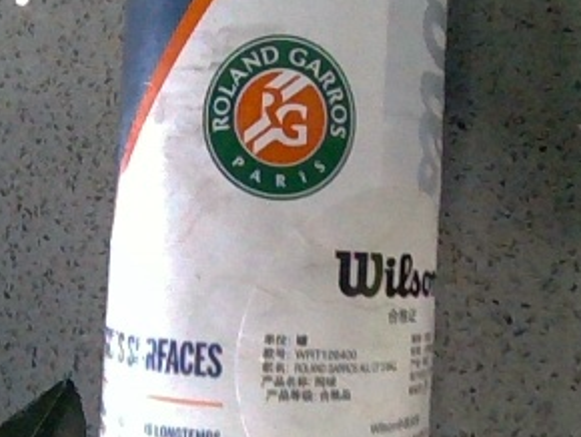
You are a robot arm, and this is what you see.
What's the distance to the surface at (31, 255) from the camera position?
roughly 10.0 in

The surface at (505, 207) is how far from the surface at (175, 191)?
roughly 3.5 in

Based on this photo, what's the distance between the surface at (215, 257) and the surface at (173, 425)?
roughly 1.3 in

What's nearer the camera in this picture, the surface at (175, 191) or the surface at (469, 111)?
the surface at (175, 191)

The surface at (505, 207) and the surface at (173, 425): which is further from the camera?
the surface at (505, 207)

